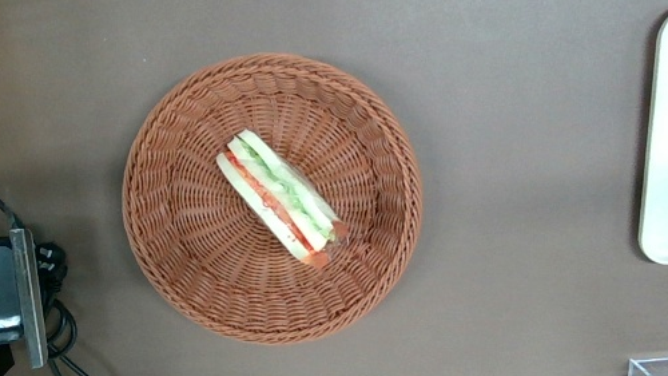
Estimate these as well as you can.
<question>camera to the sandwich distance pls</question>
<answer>45.8 cm from the camera.</answer>
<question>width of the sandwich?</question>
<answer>I'd say 5.4 cm.</answer>
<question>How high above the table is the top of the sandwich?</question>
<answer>Its top is 12.8 cm up.</answer>
